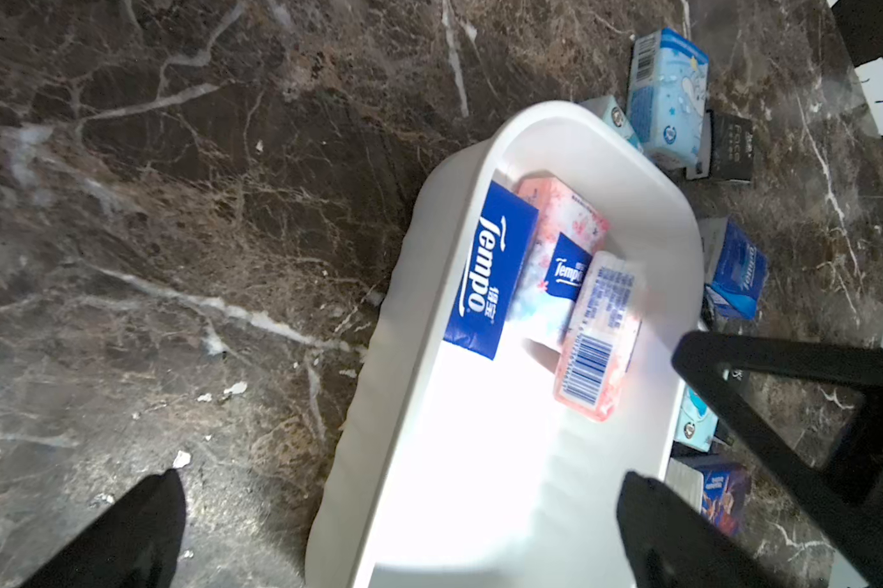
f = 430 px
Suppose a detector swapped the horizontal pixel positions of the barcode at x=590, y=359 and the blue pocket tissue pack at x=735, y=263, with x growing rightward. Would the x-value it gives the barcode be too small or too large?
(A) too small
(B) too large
B
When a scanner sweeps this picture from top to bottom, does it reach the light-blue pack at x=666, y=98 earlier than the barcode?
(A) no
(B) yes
B
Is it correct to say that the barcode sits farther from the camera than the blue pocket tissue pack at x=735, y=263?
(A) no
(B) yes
A
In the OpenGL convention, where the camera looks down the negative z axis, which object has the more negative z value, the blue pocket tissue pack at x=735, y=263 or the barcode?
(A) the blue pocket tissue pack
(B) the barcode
A
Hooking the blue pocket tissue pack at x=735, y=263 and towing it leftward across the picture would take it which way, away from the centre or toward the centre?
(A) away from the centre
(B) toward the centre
B
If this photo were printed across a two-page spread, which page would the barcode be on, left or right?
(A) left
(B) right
B
